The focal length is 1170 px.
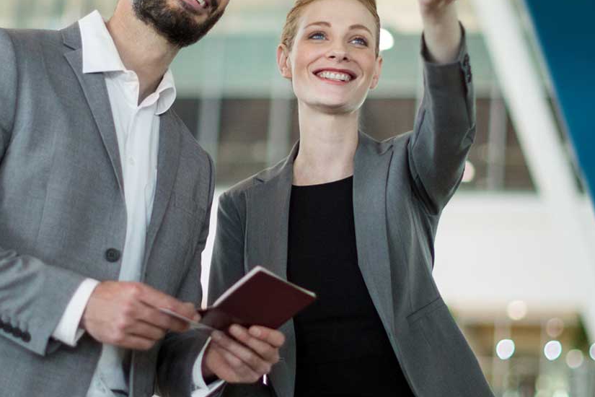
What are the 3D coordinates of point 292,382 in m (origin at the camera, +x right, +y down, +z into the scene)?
(-0.01, 0.48, 3.09)

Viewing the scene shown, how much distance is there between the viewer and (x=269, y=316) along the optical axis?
2.76 m

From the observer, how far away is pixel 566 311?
19165 mm

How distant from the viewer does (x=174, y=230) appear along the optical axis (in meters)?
3.06

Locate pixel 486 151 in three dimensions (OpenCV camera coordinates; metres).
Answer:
(3.21, -0.79, 19.66)

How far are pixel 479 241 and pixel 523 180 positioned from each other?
1438 mm

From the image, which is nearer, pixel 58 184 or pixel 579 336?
pixel 58 184

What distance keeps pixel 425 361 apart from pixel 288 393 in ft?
1.21

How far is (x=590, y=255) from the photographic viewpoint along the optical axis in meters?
12.1

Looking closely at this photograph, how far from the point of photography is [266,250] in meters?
3.21

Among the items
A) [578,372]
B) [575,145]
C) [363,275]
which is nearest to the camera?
[363,275]

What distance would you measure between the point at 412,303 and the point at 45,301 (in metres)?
0.99

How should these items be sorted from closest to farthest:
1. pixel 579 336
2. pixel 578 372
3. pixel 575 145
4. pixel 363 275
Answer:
pixel 363 275 → pixel 575 145 → pixel 578 372 → pixel 579 336

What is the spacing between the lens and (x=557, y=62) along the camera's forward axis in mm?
10828

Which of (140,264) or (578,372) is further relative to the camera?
(578,372)

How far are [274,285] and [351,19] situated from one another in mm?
981

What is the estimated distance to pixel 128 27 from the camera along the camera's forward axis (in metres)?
3.18

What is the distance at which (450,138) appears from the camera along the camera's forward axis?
307 centimetres

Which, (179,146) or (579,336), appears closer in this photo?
(179,146)

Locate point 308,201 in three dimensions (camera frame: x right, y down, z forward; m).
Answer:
(0.03, 0.01, 3.28)

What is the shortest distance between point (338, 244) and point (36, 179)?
2.74 ft

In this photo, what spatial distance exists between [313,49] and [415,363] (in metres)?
0.90

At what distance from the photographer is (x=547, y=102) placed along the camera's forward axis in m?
11.2
